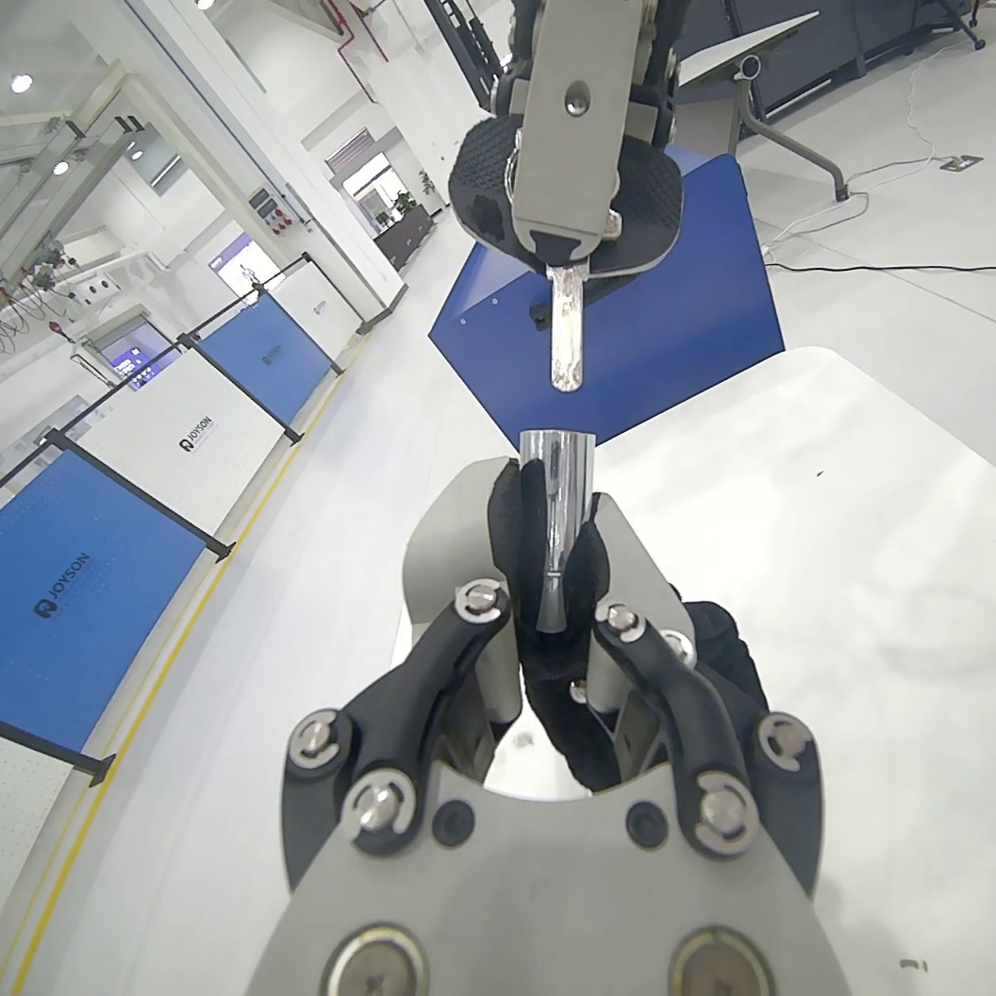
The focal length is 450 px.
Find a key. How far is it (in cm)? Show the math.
Position in the image: (568, 281)
Edge pixels: (567, 266), (567, 391)
Size in pixels = 391 - 266 = 125 px
True size ≈ 3.0 cm
Depth = focal length × true size / size in pixels = 450 × 3.0 / 125 = 10.8 cm
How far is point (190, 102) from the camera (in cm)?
378.7
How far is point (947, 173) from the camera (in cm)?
169.0
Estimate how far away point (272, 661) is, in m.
1.847
